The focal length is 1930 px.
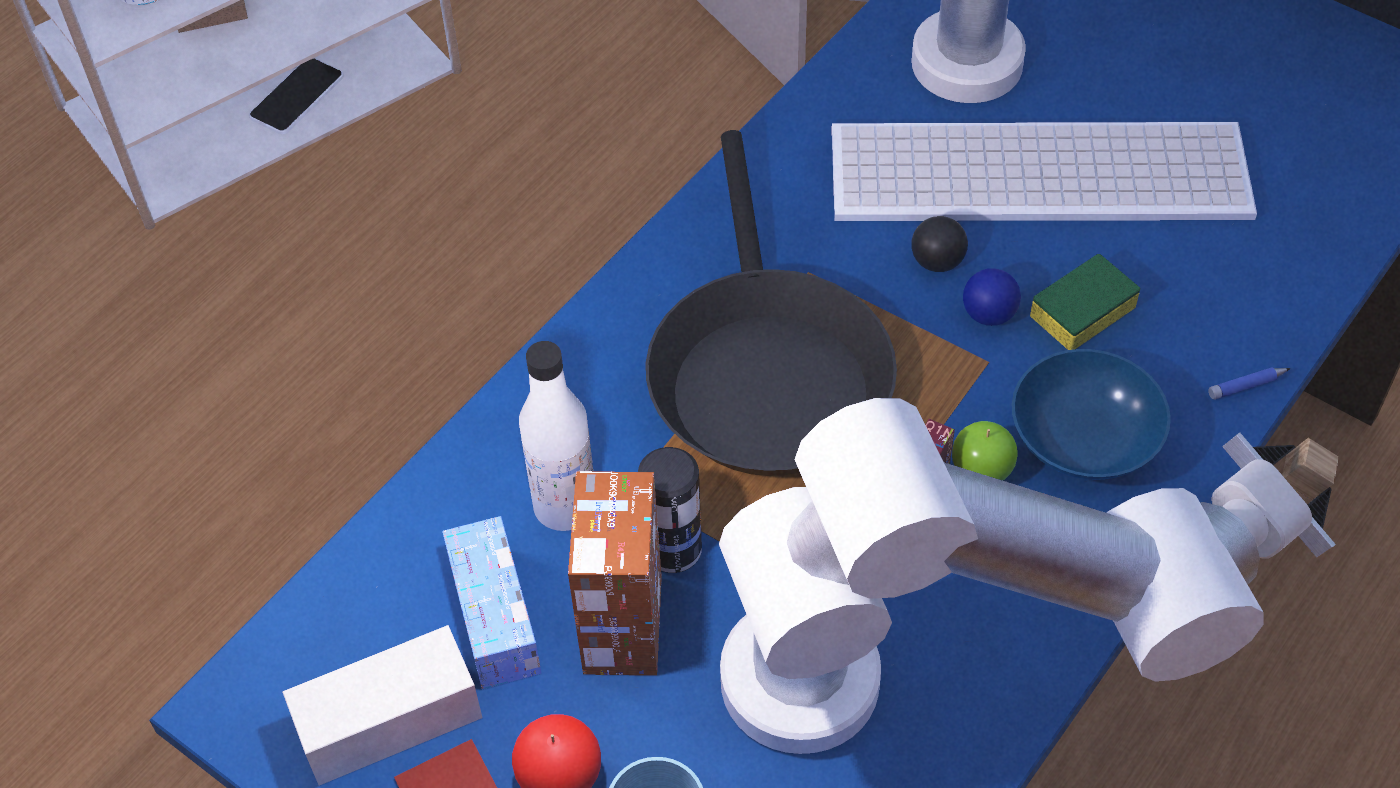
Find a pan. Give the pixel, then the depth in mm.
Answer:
(763,353), 1907 mm

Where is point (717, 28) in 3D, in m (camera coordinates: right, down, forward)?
(0.028, -0.589, 3.115)

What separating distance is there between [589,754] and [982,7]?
90.8 cm

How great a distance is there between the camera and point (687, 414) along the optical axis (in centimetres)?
186.5

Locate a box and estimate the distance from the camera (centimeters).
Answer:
(616, 572), 156.6 centimeters

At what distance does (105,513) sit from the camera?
2.59 metres

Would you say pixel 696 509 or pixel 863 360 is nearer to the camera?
pixel 696 509

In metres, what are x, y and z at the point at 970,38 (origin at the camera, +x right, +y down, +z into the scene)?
(0.288, -0.379, 2.061)

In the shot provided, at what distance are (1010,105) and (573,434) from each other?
70.6 centimetres

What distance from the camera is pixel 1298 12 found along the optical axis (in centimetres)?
218.0

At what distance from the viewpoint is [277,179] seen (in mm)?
2942

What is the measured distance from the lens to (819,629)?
1.50m

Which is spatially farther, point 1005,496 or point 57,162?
point 57,162

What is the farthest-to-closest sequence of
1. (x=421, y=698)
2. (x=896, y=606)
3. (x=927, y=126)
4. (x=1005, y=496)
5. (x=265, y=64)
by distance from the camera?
(x=265, y=64), (x=927, y=126), (x=896, y=606), (x=421, y=698), (x=1005, y=496)

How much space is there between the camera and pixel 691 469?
5.486 feet

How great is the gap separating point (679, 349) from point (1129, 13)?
2.290ft

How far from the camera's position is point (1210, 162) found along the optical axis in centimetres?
202.6

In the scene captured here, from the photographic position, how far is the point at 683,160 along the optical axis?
294.7cm

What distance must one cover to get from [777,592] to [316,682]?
418 millimetres
